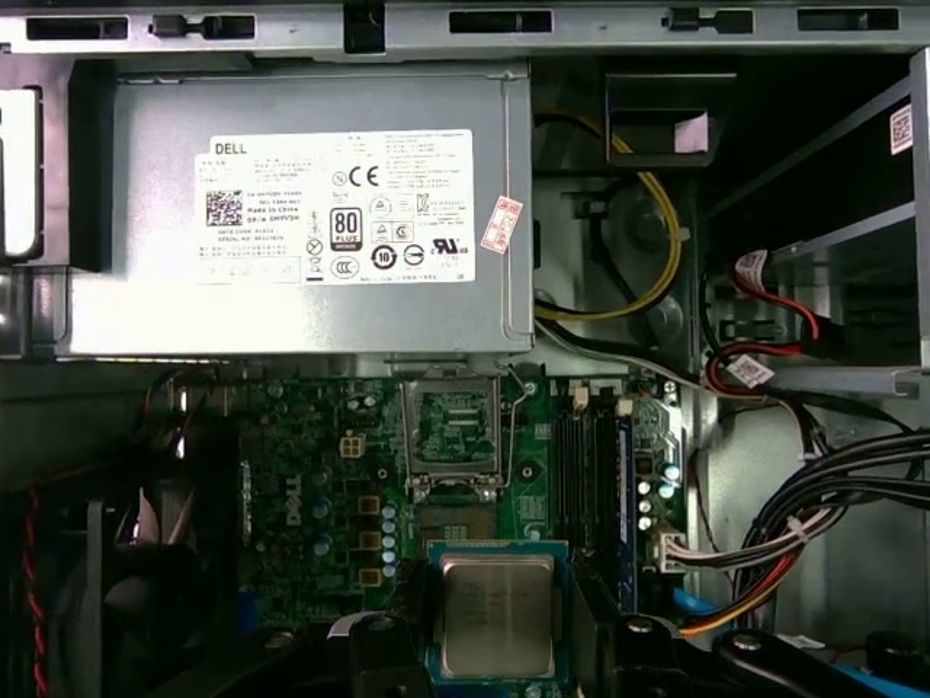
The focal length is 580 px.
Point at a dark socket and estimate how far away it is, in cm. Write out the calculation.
Position in the image: (452, 429)
Endpoints: (453, 378), (453, 474)
Apparent span = 474 - 378 = 96 px
Physical span ~ 4.9 cm
Distance = focal length * physical span / apparent span = 580 * 4.9 / 96 = 29.6 cm
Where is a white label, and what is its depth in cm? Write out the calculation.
Position in the image: (291, 220)
Endpoints: (196, 210), (472, 205)
Apparent span = sqrt((472 - 196)**2 + (210 - 205)**2) = 276 px
Physical span ~ 7.7 cm
Distance = focal length * physical span / apparent span = 580 * 7.7 / 276 = 16.2 cm
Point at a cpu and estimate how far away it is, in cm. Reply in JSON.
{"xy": [497, 611], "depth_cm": 14.9}
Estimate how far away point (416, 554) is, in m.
0.29
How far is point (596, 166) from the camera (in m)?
0.29
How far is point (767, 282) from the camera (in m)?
0.25
